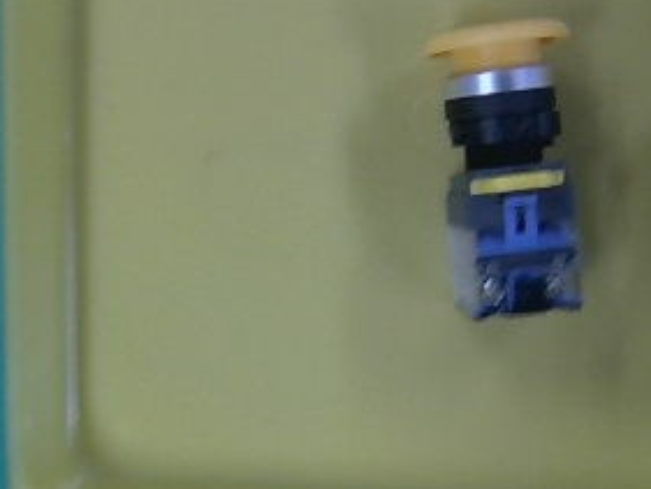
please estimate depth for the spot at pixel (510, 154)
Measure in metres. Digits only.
0.293
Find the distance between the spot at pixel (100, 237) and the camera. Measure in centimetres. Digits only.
31.9
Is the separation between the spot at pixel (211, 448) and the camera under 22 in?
yes
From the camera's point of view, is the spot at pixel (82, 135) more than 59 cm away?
no
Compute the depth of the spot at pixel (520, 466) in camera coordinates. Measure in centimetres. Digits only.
32.8
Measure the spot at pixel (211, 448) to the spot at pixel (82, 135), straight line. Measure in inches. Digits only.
4.0
